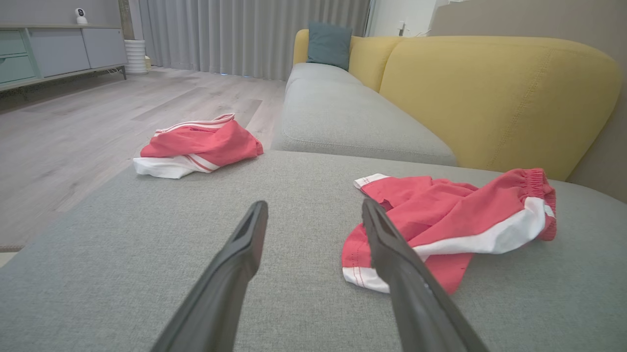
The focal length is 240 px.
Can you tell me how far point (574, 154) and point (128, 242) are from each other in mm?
1026

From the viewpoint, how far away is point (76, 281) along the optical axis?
0.20 metres

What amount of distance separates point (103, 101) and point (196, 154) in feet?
6.92

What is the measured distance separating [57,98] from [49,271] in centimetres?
242.3

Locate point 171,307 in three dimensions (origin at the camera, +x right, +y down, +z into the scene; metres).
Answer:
(-0.118, 0.102, 0.196)

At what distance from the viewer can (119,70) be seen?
264.2 cm

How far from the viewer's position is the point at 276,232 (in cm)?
27.4

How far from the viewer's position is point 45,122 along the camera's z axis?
133.7 centimetres

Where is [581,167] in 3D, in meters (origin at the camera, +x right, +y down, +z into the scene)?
(0.798, -0.056, 0.671)

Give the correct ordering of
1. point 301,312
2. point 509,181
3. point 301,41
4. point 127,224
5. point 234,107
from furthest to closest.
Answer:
point 301,41 > point 234,107 > point 509,181 > point 127,224 > point 301,312

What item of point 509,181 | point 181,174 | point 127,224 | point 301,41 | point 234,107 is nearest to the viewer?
point 127,224

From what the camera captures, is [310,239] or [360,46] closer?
[310,239]

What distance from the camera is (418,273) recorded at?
0.07 meters

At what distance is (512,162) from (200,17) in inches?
152.57

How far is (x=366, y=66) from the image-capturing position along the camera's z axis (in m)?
1.92

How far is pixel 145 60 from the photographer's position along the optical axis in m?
2.79

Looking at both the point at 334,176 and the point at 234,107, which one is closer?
the point at 334,176

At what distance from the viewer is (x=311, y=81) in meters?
1.39

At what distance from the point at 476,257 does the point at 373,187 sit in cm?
15.3

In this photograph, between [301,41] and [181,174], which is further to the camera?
[301,41]

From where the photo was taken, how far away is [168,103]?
75.14 inches

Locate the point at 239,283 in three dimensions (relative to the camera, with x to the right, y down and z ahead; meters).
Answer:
(-0.023, 0.030, 0.073)

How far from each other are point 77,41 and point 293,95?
2085 millimetres
